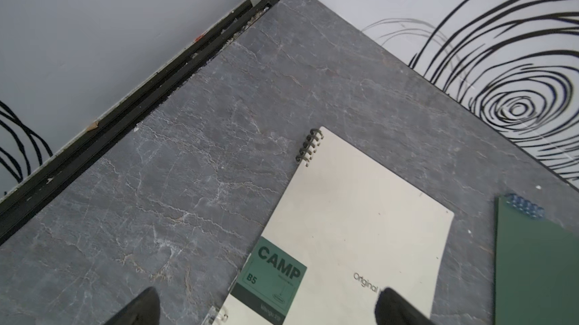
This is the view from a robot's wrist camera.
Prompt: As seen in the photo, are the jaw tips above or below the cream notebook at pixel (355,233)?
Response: Below

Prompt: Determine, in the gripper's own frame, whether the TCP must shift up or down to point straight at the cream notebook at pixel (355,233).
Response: Down

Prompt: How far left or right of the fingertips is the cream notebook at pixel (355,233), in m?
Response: Right by 0.092 meters

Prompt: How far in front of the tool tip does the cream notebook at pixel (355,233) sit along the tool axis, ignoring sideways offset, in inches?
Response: 4.9 inches

